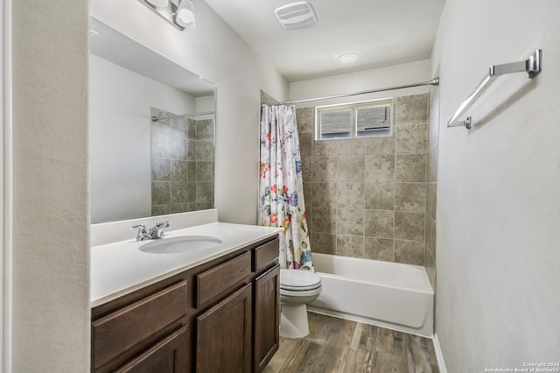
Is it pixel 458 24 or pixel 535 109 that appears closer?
pixel 535 109

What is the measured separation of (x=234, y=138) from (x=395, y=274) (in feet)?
7.01

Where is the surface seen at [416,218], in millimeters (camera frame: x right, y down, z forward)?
(1408, 328, 2656)

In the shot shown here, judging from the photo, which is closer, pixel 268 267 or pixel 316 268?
pixel 268 267

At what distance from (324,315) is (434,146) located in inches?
68.1

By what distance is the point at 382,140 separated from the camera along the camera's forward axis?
2783mm

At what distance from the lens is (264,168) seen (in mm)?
2514

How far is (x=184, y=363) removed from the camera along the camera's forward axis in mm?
955

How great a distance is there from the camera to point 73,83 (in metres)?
0.58

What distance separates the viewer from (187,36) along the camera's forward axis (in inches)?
66.4

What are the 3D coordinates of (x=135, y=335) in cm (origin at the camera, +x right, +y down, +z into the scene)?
(-43, 45, 77)

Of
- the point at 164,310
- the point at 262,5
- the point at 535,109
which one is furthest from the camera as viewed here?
the point at 262,5

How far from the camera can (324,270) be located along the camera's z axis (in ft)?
9.91

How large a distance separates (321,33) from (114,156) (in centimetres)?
184

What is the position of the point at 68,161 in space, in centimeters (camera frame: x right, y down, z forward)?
(-46, -5, 57)

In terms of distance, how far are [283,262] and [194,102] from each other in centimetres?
165

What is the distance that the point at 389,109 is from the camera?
110 inches

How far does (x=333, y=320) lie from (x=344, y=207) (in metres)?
1.21

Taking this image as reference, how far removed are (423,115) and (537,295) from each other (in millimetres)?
2410

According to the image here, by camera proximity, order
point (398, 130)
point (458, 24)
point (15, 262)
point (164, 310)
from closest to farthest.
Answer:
point (15, 262) < point (164, 310) < point (458, 24) < point (398, 130)

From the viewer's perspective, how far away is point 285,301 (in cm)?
198

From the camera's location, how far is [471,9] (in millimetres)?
1135

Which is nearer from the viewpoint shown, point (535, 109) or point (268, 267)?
point (535, 109)
